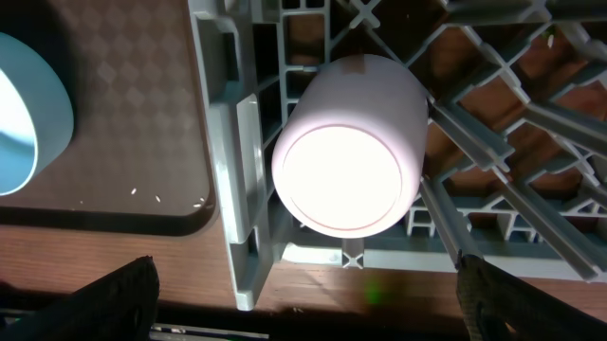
<question>A list of the two items meant to run from left to right was accidentally written right to left. Which item heads that mistaken list, the light blue cup at (36, 114) or the white cup at (351, 147)?</question>
<answer>the white cup</answer>
<question>If paper is unrolled rightward across the image from beyond both, which of the white cup at (351, 147) or the light blue cup at (36, 114) vanishes under it first?</question>
<answer>the light blue cup</answer>
